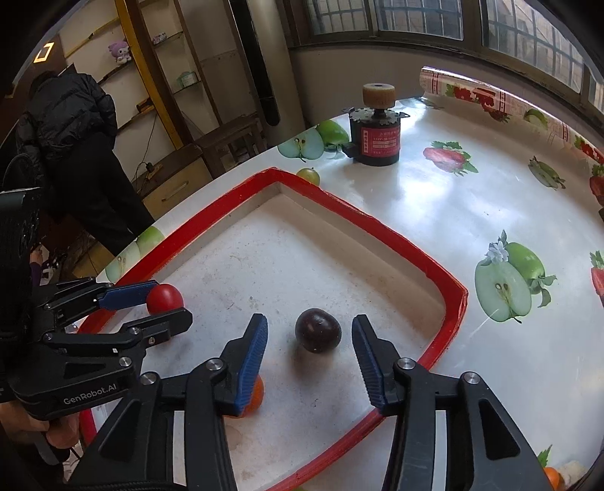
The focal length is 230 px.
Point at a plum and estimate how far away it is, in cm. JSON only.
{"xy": [318, 329], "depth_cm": 12.2}
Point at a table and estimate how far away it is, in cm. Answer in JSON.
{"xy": [453, 196], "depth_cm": 19.4}
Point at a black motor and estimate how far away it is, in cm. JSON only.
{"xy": [376, 142], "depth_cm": 21.5}
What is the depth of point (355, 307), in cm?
14.9
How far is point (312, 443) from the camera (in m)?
0.103
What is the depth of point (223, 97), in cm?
145.5
